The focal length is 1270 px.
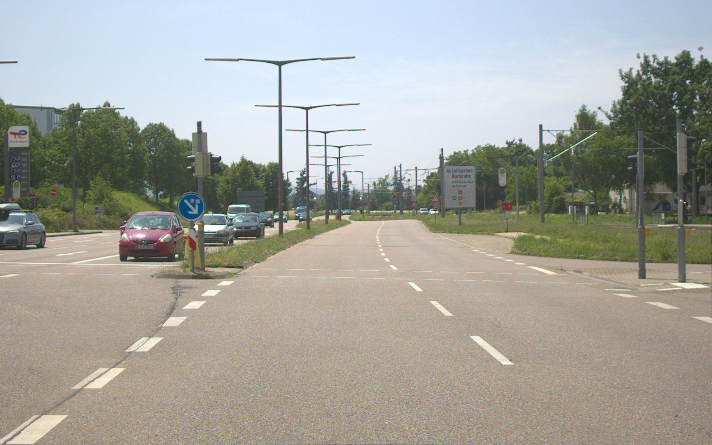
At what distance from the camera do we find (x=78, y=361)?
12845 millimetres

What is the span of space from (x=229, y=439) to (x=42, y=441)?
1.23 m

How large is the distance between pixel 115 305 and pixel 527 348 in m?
8.50

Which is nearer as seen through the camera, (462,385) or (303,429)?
(303,429)

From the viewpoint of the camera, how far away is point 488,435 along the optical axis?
8.79m

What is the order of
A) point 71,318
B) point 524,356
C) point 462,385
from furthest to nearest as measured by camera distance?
point 71,318 → point 524,356 → point 462,385

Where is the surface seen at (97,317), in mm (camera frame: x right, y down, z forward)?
(-3614, 1401, 17942)

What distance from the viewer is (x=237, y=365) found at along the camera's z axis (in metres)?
12.6

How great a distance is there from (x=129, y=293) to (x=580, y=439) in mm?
15566

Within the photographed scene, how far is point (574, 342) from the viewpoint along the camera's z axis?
1509 cm

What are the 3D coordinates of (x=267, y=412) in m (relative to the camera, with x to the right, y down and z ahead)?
(-0.66, 1.47, 9.67)

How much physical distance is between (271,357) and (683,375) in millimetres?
4209

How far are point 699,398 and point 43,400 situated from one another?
540cm

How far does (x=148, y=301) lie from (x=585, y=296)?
25.5 ft

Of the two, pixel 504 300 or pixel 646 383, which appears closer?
pixel 646 383

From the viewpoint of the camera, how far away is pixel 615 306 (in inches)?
816

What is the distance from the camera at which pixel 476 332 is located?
16216 mm

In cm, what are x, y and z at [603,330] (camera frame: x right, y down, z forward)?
(329, 146, 1669)

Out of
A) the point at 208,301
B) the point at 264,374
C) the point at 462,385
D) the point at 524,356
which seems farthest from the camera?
the point at 208,301

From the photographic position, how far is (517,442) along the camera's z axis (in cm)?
846

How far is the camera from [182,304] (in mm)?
20417

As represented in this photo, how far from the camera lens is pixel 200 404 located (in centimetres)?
1018

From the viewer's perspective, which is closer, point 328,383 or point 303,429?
point 303,429
